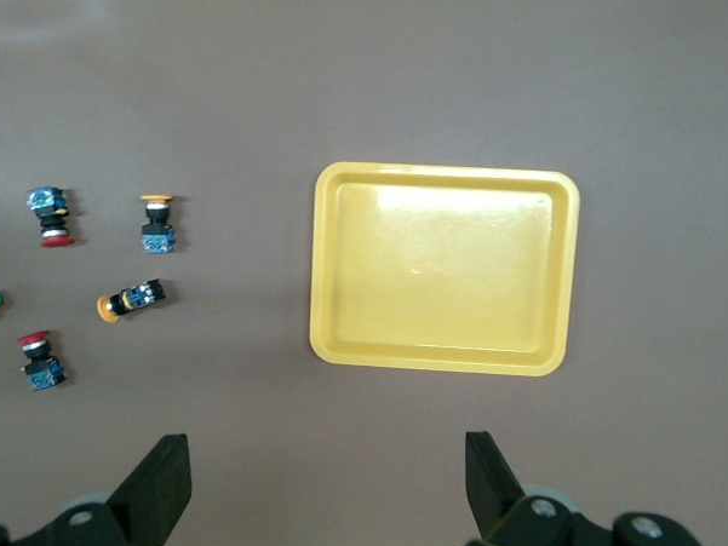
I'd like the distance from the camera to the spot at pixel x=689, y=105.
From where the picture was taken, the spot at pixel x=689, y=105 is about 0.589 m away.
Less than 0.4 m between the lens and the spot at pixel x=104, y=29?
nope
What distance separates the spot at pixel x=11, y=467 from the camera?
The spot at pixel x=11, y=467 is at a depth of 0.690 m.
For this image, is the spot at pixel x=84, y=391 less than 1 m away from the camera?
yep
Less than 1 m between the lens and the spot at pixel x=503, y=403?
yep
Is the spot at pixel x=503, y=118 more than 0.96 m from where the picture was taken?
nope
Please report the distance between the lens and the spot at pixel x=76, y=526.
The scene depth at the spot at pixel x=76, y=526 is 0.100 m.
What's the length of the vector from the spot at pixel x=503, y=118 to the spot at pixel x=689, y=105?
The distance separating the spot at pixel x=503, y=118 and the spot at pixel x=689, y=105 is roughly 0.232 m.
